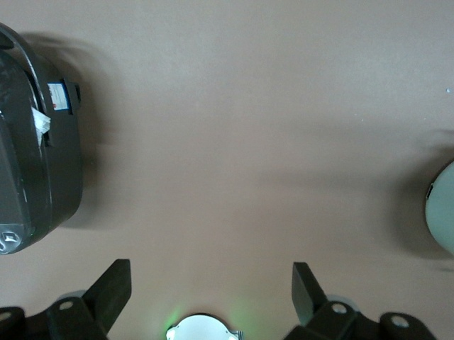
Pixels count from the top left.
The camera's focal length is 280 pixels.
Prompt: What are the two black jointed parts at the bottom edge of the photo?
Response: Gripper fingers

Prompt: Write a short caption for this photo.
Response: Gripper above a pale tabletop

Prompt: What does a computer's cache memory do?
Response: It keeps frequently used data close at hand so the processor can get it faster.

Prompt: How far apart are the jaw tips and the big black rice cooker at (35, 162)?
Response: Roughly 41.9 centimeters.

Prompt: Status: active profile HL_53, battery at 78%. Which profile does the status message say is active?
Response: The active profile is HL_53.

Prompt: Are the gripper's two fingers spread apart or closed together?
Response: Spread apart

